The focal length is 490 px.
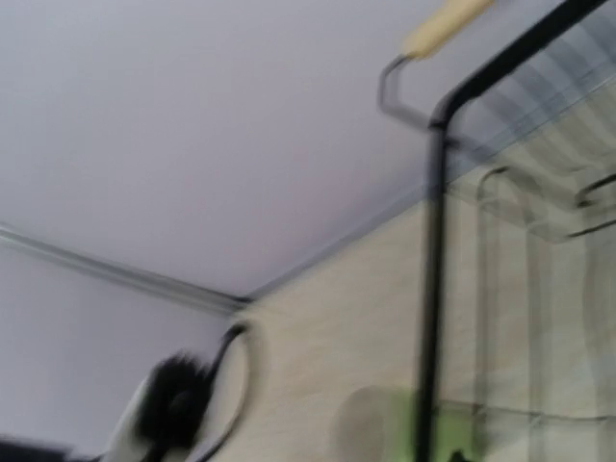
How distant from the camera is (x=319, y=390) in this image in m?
0.625

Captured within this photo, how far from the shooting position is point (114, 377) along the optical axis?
0.873 metres

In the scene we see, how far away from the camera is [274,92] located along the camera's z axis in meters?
0.500

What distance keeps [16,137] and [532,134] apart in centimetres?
64.0

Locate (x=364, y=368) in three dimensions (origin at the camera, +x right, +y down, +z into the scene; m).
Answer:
(0.071, 0.159, 0.556)

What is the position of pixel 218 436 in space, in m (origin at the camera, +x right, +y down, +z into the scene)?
(-0.161, 0.387, 0.878)

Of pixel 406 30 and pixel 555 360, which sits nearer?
pixel 555 360

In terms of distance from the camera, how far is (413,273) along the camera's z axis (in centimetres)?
53.9

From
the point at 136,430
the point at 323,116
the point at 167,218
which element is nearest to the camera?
the point at 136,430

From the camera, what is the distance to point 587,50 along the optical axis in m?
0.389

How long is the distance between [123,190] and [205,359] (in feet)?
1.418

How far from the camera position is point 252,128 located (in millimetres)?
553

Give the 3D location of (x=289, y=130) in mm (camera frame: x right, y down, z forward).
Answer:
(-16, -114, 547)

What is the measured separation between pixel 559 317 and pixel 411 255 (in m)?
0.221

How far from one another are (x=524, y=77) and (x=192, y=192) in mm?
457

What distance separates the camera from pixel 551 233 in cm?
38.5

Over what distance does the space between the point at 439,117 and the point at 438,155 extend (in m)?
0.028

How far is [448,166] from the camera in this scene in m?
0.296

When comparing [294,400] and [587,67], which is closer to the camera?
[587,67]

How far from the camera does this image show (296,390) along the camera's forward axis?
679 millimetres

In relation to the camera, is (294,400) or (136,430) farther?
(294,400)

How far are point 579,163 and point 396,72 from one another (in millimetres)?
188

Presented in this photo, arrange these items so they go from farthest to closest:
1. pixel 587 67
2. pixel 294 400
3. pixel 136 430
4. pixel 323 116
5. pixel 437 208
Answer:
pixel 294 400
pixel 323 116
pixel 587 67
pixel 437 208
pixel 136 430
